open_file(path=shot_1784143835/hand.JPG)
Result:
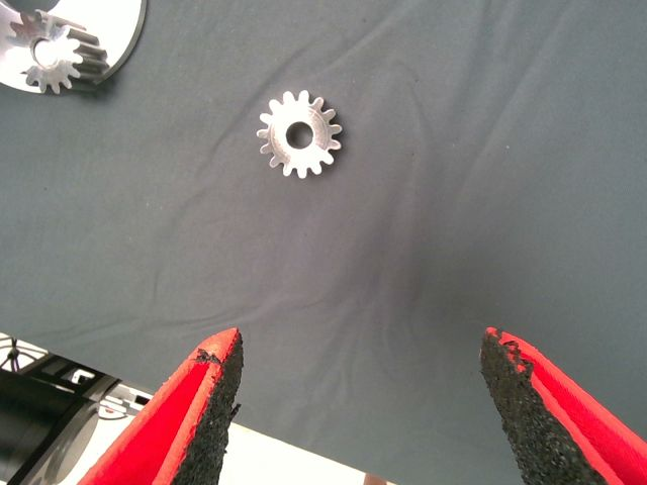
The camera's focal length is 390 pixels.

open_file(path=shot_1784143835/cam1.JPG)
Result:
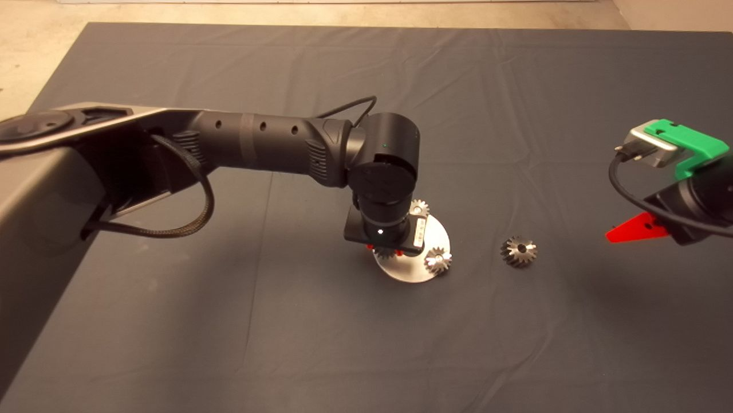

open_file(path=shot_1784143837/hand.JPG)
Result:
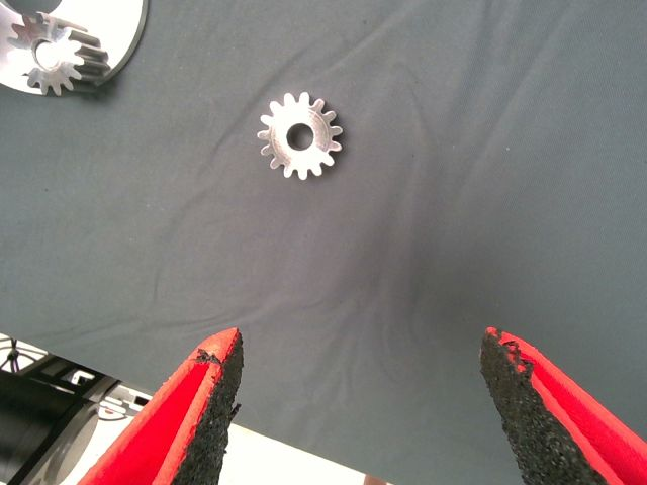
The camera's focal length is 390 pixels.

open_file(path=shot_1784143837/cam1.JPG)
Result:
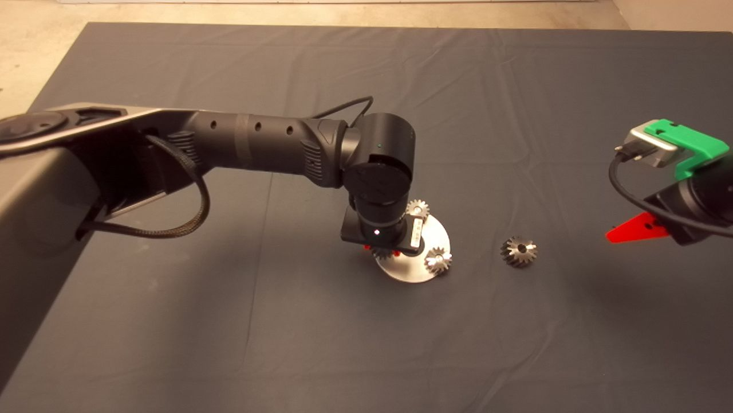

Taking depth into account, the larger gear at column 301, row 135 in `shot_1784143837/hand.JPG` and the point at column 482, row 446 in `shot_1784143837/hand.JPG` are 29 cm apart.
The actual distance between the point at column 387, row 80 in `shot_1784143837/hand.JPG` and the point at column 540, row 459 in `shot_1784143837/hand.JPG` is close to 22 cm.
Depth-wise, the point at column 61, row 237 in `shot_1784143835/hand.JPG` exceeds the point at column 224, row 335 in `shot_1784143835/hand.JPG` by 19 cm.
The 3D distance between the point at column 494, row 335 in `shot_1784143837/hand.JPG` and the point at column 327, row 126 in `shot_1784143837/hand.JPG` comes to 18 cm.
